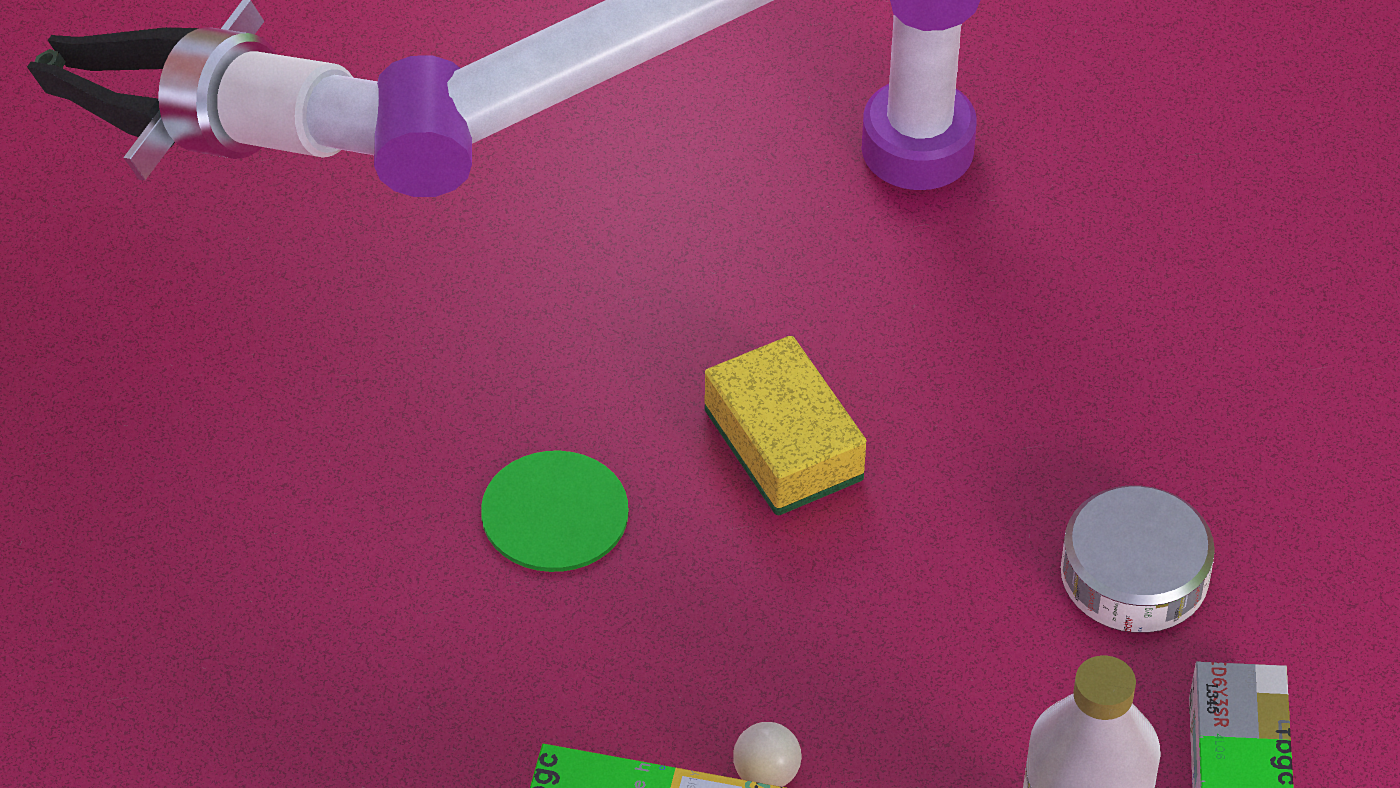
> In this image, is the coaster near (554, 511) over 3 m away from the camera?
Nope.
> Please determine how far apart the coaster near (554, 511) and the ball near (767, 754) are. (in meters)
0.23 m.
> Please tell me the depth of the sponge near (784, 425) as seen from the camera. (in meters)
2.18 m.
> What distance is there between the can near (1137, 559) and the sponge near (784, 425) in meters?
0.22 m.
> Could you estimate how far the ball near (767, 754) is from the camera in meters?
2.04 m.
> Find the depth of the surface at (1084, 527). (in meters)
2.14 m.
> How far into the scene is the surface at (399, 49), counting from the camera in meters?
2.42 m.
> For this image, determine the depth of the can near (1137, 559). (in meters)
2.13 m.
